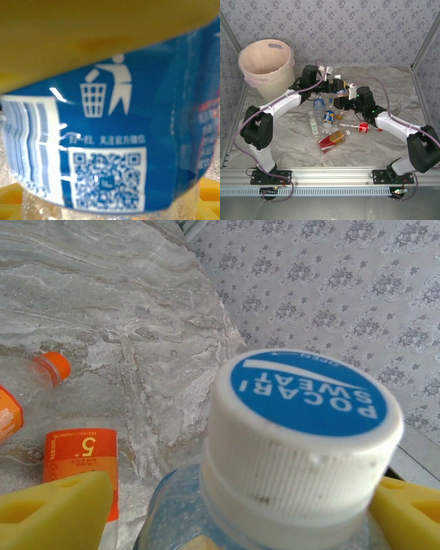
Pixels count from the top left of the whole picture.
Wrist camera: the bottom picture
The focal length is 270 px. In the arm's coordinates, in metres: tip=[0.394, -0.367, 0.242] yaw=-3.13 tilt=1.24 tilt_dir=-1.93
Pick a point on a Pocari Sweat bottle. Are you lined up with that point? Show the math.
Pocari Sweat bottle: pixel (302, 447)
Spot straight below the gripper: (30, 539)
Error right in the image ≈ -0.028 m (measured in the arm's xy plane; from this camera angle, the point appears right of the landing spot)
Error up in the image ≈ -0.008 m (measured in the arm's xy plane; from this camera angle, the point appears above the landing spot)
Image right, in the arm's axes = (cos(yaw), sin(yaw)) = (cos(-3.13), sin(-3.13)) = (-1.000, -0.012)
Image up, in the arm's axes = (-sin(yaw), cos(yaw)) = (0.012, -1.000)
Move = error right × image right + error up × image up = -0.028 × (-1.000, -0.012) + (-0.008) × (0.012, -1.000) = (0.028, 0.008) m
New position = tip + move = (0.394, -0.367) + (0.028, 0.008) = (0.422, -0.359) m
Distance to move = √(0.028² + 0.008²) = 0.029 m
Lined up (within 0.02 m)? 0.029 ≥ 0.02, so no
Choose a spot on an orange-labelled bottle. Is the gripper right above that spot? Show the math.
Orange-labelled bottle: pixel (81, 460)
Spot straight below the gripper: (30, 539)
Error right in the image ≈ 0.000 m
Error up in the image ≈ 0.050 m
Image right, in the arm's axes = (cos(yaw), sin(yaw)) = (cos(-3.13), sin(-3.13)) = (-1.000, -0.012)
Image up, in the arm's axes = (-sin(yaw), cos(yaw)) = (0.012, -1.000)
Move = error right × image right + error up × image up = 0.000 × (-1.000, -0.012) + 0.050 × (0.012, -1.000) = (0.001, -0.050) m
New position = tip + move = (0.394, -0.367) + (0.001, -0.050) = (0.395, -0.417) m
Distance to move = √(0.001² + (-0.050)²) = 0.050 m
Lined up (within 0.02 m)? 0.050 ≥ 0.02, so no
